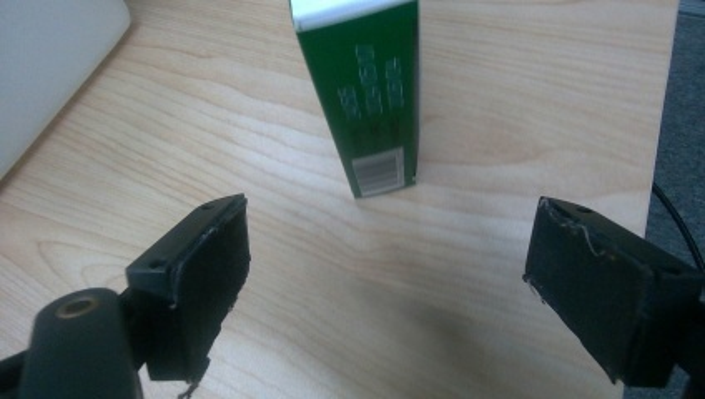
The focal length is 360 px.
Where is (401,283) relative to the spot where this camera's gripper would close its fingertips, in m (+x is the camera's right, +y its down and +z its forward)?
(0.011, 0.027, 0.030)

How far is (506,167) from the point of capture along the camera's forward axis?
0.157 m

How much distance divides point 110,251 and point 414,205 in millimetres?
139

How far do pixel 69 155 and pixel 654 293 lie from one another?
24.4 centimetres

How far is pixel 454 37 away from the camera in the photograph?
0.191 metres

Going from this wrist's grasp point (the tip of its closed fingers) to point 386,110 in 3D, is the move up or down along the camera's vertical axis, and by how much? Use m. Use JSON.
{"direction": "up", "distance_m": 0.033}

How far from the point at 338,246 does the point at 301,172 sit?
41mm

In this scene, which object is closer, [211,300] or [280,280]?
[211,300]

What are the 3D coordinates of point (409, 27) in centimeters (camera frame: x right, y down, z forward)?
(1.3, -3.9, 8.2)

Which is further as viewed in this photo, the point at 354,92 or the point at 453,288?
the point at 453,288

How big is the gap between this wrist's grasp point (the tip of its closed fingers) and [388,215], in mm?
43

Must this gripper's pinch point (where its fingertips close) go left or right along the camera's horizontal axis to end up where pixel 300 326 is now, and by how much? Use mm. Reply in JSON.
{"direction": "left", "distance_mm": 29}

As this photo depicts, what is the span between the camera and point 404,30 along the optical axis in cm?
8.3

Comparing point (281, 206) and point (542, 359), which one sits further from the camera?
point (281, 206)

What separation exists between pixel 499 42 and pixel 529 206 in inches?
3.63

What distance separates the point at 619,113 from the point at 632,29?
5.4cm

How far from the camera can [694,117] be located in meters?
0.791

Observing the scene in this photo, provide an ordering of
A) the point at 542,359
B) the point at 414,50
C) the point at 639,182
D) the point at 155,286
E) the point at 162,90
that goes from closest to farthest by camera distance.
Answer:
1. the point at 155,286
2. the point at 414,50
3. the point at 542,359
4. the point at 639,182
5. the point at 162,90

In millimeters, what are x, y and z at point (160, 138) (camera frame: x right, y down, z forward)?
(-100, -32, 188)

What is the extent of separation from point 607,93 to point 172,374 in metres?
0.198

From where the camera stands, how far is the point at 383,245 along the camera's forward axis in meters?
0.149

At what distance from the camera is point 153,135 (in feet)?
0.623

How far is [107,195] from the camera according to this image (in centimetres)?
17.8

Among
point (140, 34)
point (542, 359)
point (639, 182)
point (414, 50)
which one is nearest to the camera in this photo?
point (414, 50)

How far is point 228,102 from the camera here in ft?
0.632

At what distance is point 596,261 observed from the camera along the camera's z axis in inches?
2.85

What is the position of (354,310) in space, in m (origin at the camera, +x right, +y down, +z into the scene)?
(0.001, 0.043, 0.140)
